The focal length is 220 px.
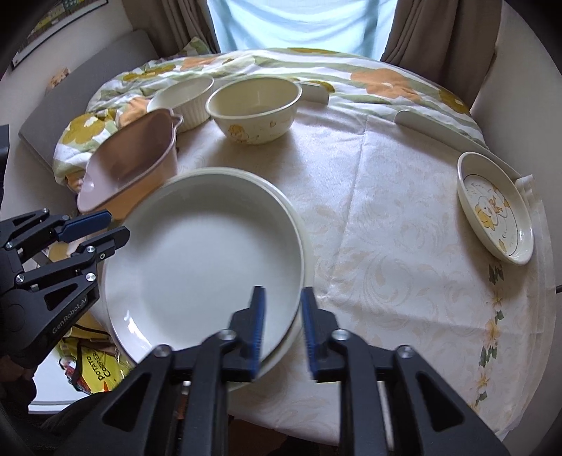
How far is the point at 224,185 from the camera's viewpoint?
0.509 ft

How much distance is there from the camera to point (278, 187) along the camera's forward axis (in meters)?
0.213

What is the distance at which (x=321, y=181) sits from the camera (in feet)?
0.700

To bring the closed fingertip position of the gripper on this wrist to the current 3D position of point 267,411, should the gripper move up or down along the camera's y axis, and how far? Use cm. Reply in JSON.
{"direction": "down", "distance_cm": 9.9}

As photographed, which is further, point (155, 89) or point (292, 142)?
point (155, 89)

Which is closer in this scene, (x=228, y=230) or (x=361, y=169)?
(x=228, y=230)

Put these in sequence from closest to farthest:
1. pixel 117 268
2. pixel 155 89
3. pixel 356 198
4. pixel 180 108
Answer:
pixel 117 268, pixel 356 198, pixel 180 108, pixel 155 89

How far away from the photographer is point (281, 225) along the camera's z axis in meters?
0.139

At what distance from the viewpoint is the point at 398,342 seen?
0.145 metres

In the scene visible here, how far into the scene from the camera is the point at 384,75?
63.7cm

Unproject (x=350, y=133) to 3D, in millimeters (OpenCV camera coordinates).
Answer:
(90, -137, 245)

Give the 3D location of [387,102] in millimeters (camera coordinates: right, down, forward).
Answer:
(362, -465, 560)

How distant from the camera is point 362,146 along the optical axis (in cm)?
23.4

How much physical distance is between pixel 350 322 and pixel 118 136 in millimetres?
378

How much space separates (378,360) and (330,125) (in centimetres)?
27.3

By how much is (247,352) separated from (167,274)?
11.1 cm

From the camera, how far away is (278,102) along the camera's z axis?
24.4 centimetres

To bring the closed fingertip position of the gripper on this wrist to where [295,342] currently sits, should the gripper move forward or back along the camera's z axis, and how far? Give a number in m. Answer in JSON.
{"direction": "forward", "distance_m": 0.023}

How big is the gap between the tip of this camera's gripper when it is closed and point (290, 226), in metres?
0.045

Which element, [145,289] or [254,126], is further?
[254,126]

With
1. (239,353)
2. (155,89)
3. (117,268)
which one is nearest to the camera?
(239,353)

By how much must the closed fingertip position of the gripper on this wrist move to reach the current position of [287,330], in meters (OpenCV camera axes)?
(0.003, 0.015, -0.015)

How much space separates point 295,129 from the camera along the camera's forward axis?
251 millimetres

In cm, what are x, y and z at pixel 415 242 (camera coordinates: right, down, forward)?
(13.0, 0.3, 18.0)

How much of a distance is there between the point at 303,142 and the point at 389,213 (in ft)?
0.423

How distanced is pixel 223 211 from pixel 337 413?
18.4cm

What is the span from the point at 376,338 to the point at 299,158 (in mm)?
197
